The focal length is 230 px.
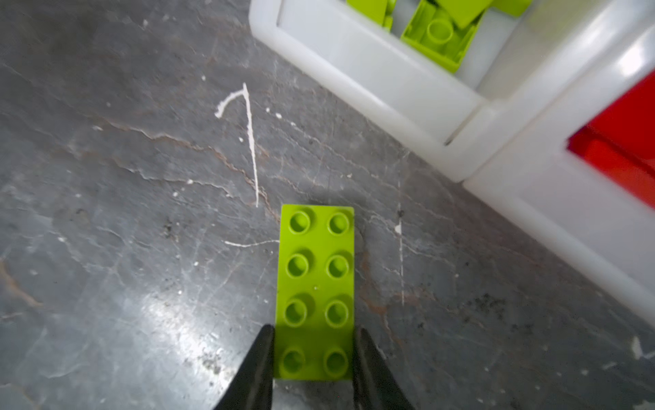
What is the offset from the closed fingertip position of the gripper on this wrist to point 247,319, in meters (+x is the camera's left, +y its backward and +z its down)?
(0.032, -0.019, 0.002)

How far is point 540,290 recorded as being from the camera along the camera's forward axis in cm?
11.7

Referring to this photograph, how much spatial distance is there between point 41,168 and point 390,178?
0.19m

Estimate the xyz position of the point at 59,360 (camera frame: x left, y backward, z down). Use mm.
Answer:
(122, -109, 70)

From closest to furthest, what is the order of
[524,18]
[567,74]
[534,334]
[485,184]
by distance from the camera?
1. [567,74]
2. [485,184]
3. [534,334]
4. [524,18]

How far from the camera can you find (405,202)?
0.408 feet

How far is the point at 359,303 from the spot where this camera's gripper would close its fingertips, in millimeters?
31

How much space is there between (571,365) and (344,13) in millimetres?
185

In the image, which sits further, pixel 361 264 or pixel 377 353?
pixel 361 264

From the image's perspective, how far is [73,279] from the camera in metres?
0.12

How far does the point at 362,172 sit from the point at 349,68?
1.92 inches

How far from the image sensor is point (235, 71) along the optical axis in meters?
0.14

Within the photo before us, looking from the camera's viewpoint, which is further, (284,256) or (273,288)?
(273,288)

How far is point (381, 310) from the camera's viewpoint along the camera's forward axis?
0.12 m

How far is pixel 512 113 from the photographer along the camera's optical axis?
79mm

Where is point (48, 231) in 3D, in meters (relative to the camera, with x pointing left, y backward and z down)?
(0.140, -0.120, 0.013)

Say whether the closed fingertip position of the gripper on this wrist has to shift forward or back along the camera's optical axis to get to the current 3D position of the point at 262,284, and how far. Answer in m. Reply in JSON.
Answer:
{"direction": "forward", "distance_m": 0.022}

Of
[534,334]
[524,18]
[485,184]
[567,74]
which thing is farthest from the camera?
[524,18]

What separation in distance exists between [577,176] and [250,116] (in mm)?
144

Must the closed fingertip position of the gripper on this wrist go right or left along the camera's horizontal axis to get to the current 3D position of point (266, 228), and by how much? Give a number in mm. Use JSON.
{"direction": "left", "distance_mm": 24}

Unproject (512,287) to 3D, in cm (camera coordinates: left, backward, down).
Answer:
(-10.2, -11.8, 4.0)

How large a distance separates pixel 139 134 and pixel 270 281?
0.352ft

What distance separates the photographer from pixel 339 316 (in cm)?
8.8

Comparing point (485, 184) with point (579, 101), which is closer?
point (579, 101)

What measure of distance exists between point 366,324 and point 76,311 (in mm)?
143

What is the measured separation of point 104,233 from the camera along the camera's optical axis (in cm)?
12.0

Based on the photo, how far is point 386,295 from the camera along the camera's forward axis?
116 millimetres
